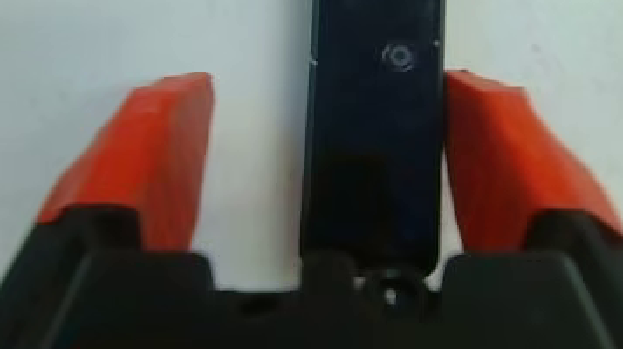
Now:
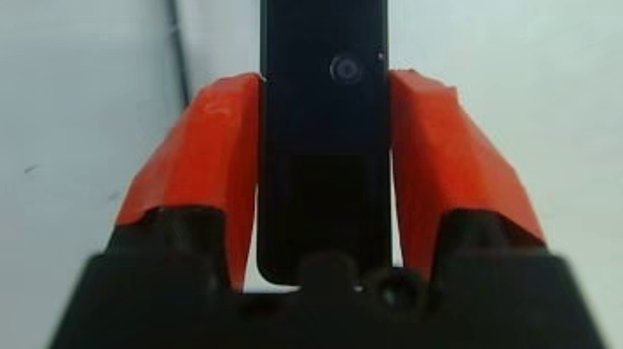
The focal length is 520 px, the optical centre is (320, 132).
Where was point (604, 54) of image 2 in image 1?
out of view
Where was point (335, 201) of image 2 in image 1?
moved
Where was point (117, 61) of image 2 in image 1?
out of view
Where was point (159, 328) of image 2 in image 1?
on the gripper
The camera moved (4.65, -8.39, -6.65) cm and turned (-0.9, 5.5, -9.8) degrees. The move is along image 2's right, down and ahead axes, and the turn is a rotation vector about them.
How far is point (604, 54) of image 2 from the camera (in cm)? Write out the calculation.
Match in image 1: out of view, so can't triangulate
Estimated depth ~ 20.7 cm
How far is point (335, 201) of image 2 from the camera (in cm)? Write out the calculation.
Match in image 1: it moved, so can't triangulate
Estimated depth ~ 11.3 cm
